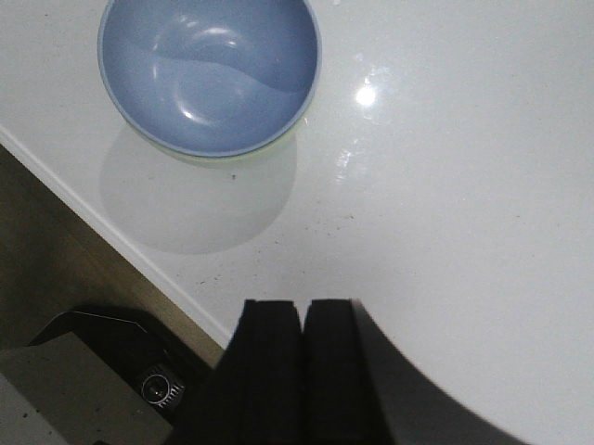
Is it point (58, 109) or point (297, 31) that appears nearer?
point (297, 31)

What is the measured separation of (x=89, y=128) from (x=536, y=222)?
0.34m

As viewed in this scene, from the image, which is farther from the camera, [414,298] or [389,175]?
[389,175]

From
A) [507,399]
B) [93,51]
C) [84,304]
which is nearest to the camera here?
[507,399]

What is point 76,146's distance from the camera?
340mm

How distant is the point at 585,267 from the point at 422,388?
1.012 ft

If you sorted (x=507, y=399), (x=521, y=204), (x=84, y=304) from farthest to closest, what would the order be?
(x=84, y=304) → (x=521, y=204) → (x=507, y=399)

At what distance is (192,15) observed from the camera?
32.8 cm

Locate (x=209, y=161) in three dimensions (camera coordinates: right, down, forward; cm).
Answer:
(-5.3, -3.1, 28.4)

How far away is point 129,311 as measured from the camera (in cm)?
97.3

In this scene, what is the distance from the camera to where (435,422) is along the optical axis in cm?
7.2

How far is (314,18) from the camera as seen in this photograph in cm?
29.2

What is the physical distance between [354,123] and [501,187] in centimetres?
12.0

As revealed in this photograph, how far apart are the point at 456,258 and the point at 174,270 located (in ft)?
0.65

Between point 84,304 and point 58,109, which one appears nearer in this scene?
point 58,109

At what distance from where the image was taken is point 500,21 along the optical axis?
0.39m

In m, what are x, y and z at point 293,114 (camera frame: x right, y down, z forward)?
(0.000, -0.064, 0.299)

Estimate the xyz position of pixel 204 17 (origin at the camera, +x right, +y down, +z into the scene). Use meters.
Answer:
(-0.064, -0.140, 0.331)

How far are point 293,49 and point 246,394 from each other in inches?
10.93

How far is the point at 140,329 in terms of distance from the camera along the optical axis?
944 millimetres

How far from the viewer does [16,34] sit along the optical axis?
365mm

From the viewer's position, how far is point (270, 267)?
319 mm

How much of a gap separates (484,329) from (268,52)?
0.25 meters
